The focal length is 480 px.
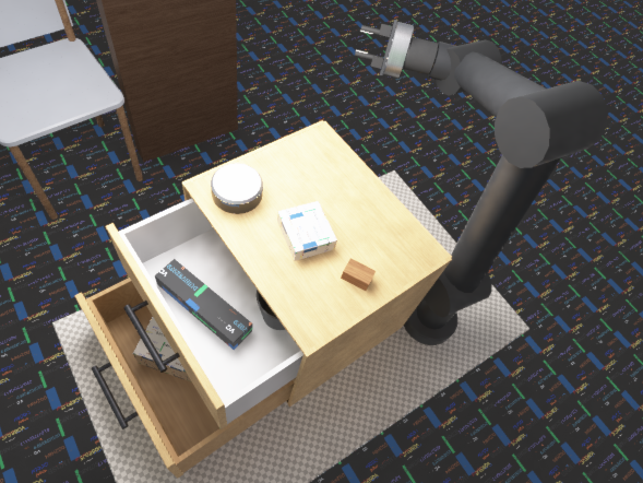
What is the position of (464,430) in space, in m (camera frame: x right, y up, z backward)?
(0.521, -0.686, -1.758)

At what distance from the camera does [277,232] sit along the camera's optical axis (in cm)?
79.0

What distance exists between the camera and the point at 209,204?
0.800 m

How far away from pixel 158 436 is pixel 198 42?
155.9 cm

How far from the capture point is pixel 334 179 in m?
0.865

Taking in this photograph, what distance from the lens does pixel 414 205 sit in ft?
4.103

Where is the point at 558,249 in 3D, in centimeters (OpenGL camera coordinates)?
(110.2, -3.8, -225.7)

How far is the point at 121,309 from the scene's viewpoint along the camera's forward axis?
0.965 m

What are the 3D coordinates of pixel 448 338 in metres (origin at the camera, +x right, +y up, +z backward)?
(0.271, -0.207, -1.035)

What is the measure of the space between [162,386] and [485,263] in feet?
2.092

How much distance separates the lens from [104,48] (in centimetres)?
255.2

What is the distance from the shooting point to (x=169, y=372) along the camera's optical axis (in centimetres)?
91.7

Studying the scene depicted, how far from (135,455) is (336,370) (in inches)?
15.67

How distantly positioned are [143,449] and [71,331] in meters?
0.281

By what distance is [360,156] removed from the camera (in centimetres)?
239.5

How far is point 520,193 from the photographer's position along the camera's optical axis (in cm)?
68.4

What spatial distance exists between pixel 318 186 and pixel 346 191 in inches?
2.01

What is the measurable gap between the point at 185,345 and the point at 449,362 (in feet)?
1.965
